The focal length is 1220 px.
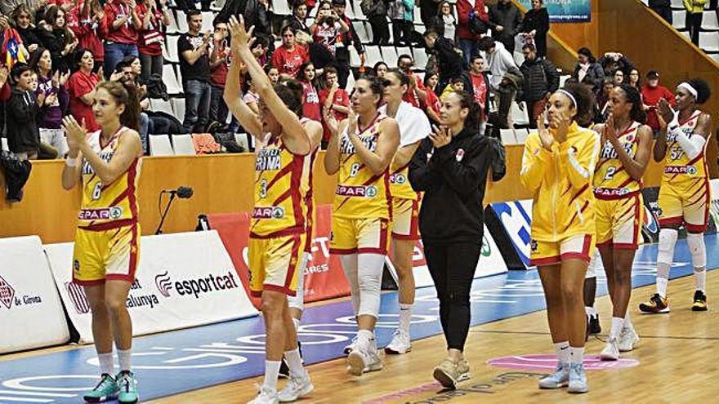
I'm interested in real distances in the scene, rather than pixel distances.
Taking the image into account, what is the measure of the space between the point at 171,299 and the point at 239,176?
114 inches

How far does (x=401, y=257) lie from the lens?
9633 millimetres

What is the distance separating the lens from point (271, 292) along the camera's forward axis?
24.4ft

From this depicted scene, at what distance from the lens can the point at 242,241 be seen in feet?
42.2

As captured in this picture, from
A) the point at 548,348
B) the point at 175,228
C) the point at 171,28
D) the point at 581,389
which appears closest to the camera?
the point at 581,389

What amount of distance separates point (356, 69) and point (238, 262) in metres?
7.03

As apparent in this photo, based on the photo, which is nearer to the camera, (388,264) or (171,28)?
(388,264)

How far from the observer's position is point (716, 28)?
2698 cm

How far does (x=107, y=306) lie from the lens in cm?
781

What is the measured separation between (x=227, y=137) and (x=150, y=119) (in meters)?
0.98

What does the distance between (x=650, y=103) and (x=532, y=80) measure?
2.32 m

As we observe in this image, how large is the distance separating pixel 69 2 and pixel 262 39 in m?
2.62

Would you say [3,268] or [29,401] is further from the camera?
[3,268]

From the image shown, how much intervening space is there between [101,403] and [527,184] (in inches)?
125

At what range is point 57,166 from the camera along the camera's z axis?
12023 mm

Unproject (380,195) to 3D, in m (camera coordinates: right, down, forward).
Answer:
(0.15, -0.05, 8.98)

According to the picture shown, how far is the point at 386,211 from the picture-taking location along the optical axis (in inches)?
354

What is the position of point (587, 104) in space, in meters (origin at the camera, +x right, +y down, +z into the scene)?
(1.54, -0.66, 8.22)

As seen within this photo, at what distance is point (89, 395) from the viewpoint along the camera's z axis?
25.9ft

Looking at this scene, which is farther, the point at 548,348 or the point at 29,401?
the point at 548,348

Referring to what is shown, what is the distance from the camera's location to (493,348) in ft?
32.6

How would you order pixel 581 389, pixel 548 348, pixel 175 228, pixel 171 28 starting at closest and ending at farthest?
pixel 581 389, pixel 548 348, pixel 175 228, pixel 171 28

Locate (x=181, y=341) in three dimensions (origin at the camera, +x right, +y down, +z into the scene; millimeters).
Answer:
(-1569, 1233, 10742)
